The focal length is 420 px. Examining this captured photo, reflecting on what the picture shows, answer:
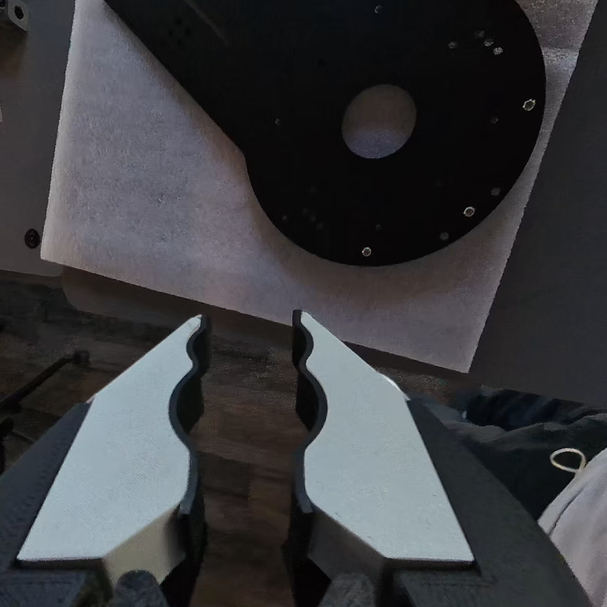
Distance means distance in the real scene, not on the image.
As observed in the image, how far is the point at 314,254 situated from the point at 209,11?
0.545 feet

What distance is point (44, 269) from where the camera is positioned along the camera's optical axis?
71.5 cm

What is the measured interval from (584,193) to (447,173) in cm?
7.0

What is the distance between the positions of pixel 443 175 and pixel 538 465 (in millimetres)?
318

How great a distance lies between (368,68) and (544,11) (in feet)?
0.288

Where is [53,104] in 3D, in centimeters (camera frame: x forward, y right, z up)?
(71.8, -43.6, 33.5)

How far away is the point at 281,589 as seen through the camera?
1.280 metres

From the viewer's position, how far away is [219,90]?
27.8cm

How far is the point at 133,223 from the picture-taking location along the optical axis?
0.293m

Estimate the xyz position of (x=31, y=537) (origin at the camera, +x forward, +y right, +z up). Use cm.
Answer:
(5.7, -4.3, -3.7)

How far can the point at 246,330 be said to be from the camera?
28.0 cm

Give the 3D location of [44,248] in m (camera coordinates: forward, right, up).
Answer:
(0.307, -0.202, 0.041)

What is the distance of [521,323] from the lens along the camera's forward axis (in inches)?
9.88

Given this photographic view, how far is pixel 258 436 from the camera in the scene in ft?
4.400

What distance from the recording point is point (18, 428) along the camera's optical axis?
1533mm

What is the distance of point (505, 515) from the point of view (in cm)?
7.0
